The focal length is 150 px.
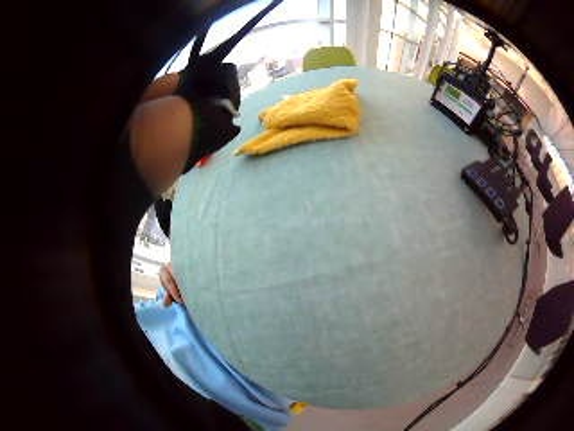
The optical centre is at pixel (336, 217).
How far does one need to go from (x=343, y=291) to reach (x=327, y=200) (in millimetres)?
92

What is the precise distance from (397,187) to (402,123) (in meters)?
0.15

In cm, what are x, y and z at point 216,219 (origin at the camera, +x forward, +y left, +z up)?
(15.1, 15.9, -0.4)

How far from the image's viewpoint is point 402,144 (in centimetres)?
18.4

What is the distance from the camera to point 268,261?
0.437 ft

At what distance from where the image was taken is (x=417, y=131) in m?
0.20

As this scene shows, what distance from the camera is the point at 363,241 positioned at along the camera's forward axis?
13.8cm

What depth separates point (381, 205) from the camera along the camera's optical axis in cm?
15.0

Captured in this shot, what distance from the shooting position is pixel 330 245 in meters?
0.14

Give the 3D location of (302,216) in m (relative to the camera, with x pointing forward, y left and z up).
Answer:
(0.148, 0.035, 0.001)

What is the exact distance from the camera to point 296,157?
0.18 metres

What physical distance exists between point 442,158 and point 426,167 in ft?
0.15

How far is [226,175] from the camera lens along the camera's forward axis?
0.589 feet

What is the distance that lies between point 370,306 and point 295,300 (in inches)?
2.77

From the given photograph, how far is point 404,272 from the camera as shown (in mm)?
126

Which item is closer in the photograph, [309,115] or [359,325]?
[359,325]

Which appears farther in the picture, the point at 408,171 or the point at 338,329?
the point at 408,171

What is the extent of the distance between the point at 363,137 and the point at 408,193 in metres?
0.10

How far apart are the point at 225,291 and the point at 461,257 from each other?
0.27 meters

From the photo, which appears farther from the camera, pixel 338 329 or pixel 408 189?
pixel 408 189

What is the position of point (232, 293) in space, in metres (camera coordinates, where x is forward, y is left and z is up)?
(0.120, 0.114, -0.084)
